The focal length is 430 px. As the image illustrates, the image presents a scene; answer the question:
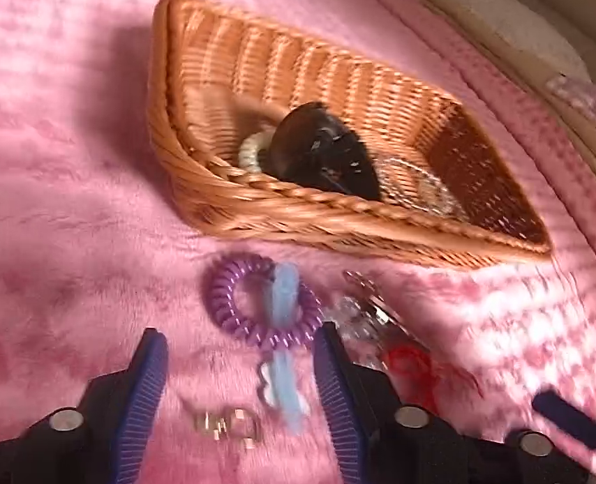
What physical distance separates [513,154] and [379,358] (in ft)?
1.850

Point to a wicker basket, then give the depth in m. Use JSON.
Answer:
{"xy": [356, 224], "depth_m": 0.182}

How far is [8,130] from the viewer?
0.594ft

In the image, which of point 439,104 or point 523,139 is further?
point 523,139

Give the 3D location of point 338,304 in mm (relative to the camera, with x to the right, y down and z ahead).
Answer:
(22, 33, 224)

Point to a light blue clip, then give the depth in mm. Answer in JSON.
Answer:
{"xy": [281, 358], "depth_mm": 182}

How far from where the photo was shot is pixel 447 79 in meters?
0.736

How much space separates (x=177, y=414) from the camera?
14.6 cm

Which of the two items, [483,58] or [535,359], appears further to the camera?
[483,58]

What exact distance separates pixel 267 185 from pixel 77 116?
0.132 metres

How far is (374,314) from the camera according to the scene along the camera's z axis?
23.2 cm

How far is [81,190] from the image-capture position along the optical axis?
0.184m

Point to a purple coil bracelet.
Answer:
(262, 300)

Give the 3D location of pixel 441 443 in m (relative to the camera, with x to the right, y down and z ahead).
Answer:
(0.029, 0.039, 0.074)

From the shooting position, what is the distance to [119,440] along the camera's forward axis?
0.071 m

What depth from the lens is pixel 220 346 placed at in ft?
0.570

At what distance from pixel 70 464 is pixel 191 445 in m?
0.083

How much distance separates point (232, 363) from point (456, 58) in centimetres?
92.8

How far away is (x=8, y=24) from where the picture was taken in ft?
0.767

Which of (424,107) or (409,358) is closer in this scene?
(409,358)
